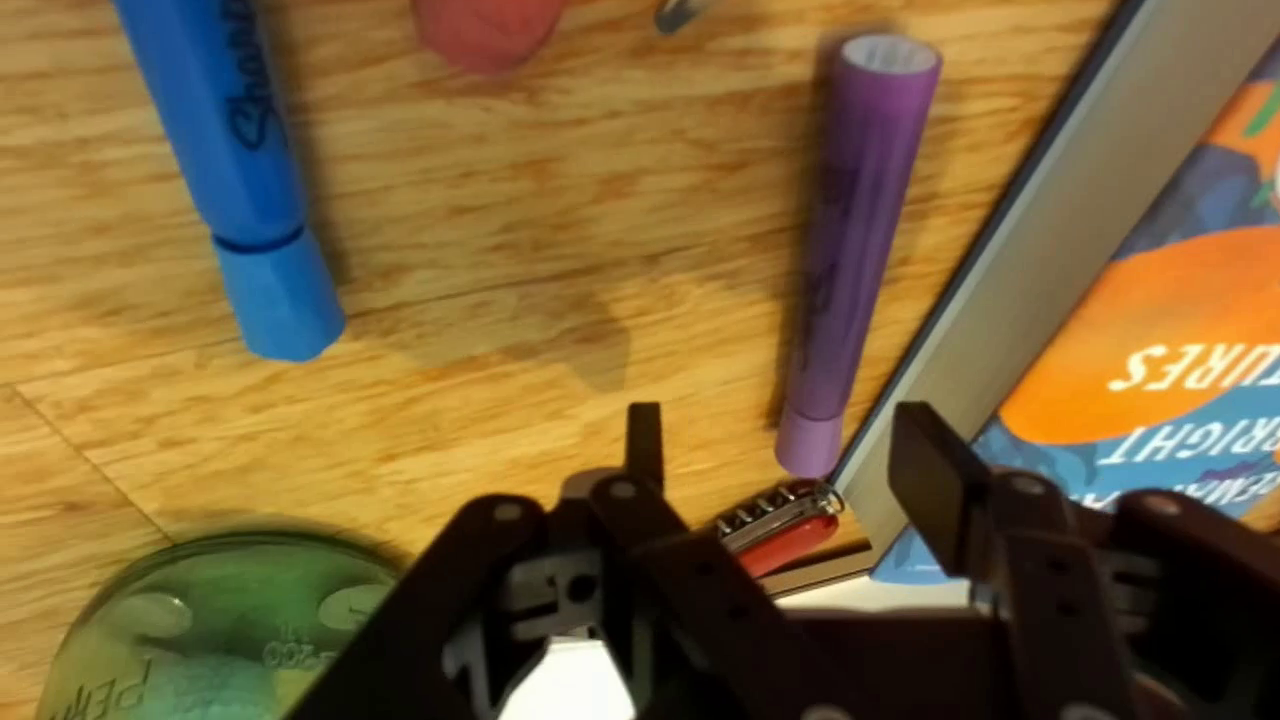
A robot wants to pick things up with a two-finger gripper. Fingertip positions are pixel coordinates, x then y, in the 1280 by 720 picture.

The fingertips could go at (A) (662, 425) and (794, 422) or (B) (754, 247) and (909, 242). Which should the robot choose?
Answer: B

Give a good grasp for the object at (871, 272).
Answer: [[750, 299], [899, 275]]

